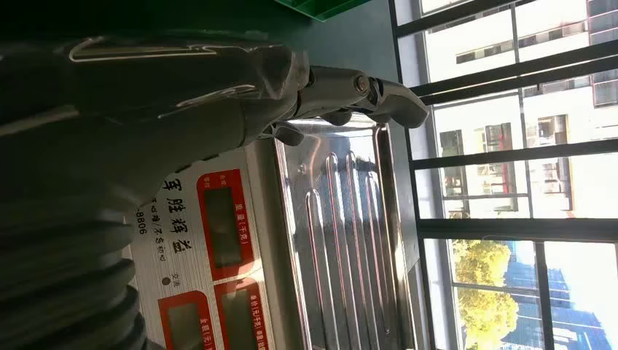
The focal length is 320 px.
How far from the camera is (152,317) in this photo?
182mm

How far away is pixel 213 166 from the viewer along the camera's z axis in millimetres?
195

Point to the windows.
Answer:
[525, 176]
